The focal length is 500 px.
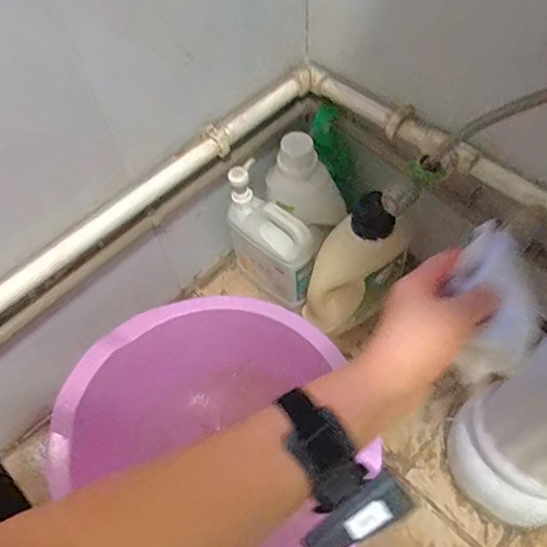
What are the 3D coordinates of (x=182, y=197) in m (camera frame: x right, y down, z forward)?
(-0.122, -0.102, 0.670)

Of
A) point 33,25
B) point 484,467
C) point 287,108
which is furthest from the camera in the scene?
point 287,108

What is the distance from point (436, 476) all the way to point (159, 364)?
1.368ft

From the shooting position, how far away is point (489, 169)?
1.920 ft

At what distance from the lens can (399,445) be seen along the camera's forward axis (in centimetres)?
72.7

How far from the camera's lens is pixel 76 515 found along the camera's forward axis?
10.34 inches

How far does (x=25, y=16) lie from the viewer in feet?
1.377

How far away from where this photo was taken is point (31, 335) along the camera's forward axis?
629 mm

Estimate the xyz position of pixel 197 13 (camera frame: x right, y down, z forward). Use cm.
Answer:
(-8.1, -27.5, 52.8)

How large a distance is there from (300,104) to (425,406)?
1.575 ft

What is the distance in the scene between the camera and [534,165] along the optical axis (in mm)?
563

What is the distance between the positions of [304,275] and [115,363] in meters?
0.289

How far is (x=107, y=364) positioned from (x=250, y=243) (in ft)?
0.872

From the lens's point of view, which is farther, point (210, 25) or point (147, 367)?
point (147, 367)

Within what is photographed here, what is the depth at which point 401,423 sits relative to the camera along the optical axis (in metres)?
0.741

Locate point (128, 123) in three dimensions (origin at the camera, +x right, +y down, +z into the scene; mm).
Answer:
(-165, -171, 570)

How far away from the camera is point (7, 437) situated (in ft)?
2.315

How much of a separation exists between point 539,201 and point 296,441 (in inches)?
17.28

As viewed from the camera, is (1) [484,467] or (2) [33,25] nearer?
(2) [33,25]

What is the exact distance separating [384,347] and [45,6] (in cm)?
39.8

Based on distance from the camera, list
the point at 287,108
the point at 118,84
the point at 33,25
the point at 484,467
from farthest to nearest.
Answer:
the point at 287,108 → the point at 484,467 → the point at 118,84 → the point at 33,25

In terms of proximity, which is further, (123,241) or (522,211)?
(123,241)

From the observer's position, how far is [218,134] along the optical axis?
63.4cm
